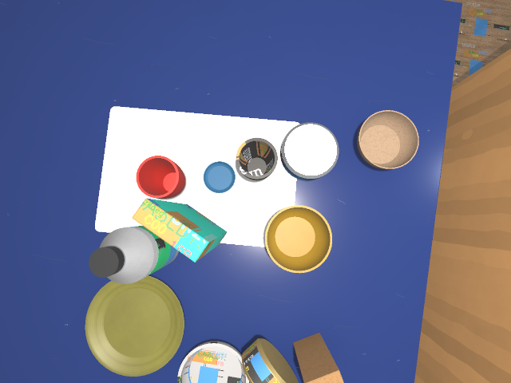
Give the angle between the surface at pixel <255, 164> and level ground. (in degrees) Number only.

0

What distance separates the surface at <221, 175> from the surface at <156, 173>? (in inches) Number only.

3.8

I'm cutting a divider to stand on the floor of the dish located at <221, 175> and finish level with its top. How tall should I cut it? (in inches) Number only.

0.3

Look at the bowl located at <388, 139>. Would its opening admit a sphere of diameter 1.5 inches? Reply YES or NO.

YES.

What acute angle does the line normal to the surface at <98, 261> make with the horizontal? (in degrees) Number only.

90

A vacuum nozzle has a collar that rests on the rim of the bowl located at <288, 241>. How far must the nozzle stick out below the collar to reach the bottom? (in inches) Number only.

1.5

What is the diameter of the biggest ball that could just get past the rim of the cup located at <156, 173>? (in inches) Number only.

2.0

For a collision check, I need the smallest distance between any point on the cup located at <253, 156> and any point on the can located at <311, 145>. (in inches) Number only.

0.6

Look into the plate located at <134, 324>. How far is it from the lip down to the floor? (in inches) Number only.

0.3

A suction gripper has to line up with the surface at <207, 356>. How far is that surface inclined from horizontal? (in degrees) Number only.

0

